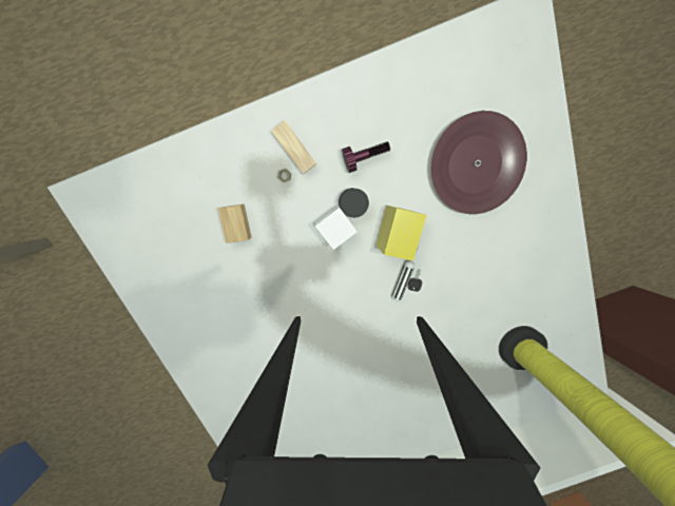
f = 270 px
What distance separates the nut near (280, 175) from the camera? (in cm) 43.5 centimetres
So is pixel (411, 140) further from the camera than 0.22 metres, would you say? yep
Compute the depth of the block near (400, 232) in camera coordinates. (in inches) 16.3 inches
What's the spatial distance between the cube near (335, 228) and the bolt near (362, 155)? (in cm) 11.8 centimetres
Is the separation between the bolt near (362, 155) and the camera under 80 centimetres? yep
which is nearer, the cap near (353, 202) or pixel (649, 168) the cap near (353, 202)
